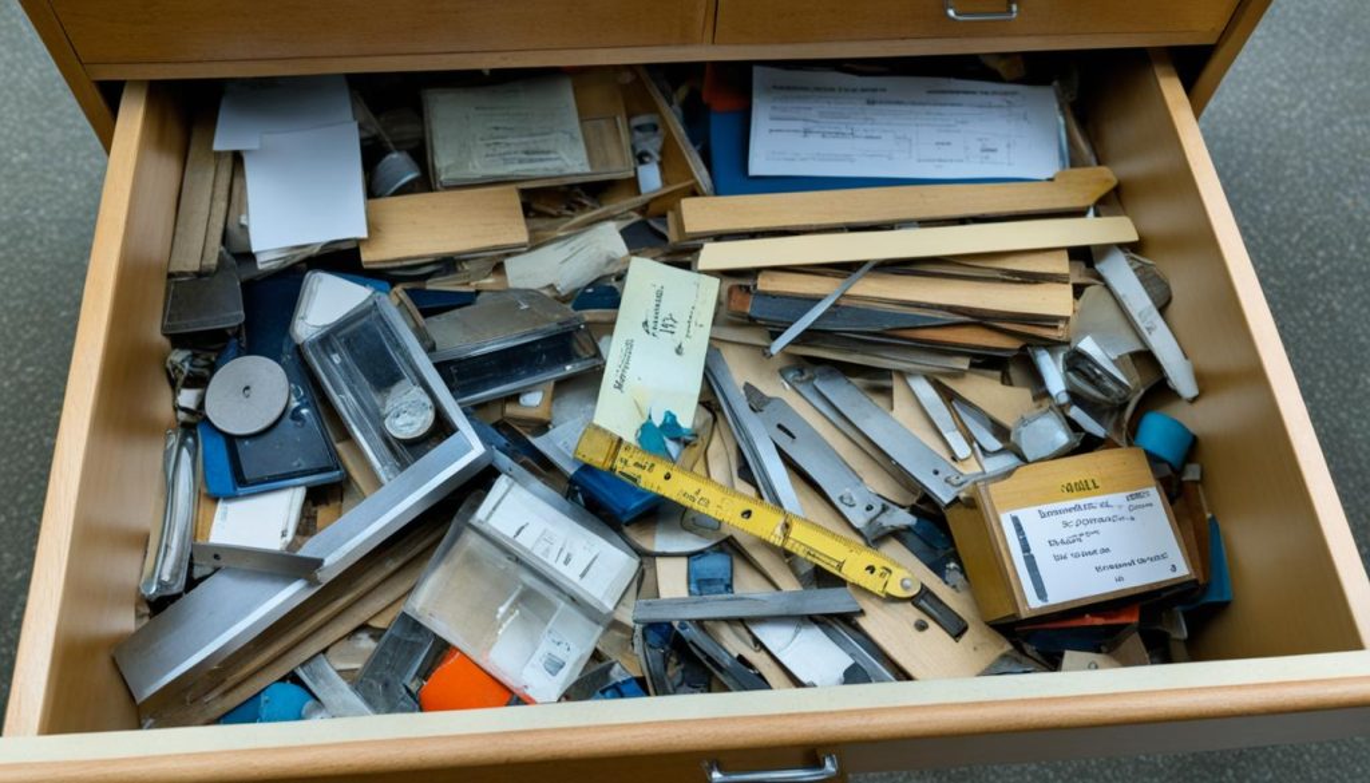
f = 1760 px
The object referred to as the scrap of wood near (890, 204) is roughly 10.2 inches long.
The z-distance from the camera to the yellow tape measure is 38.0 inches.
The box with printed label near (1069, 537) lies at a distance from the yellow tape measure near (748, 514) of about 6.8 inches.
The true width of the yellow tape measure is 0.7 inches.
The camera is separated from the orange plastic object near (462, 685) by 37.3 inches.
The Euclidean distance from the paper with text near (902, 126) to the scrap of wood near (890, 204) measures 2.5 inches.
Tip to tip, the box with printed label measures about 4.5 inches.
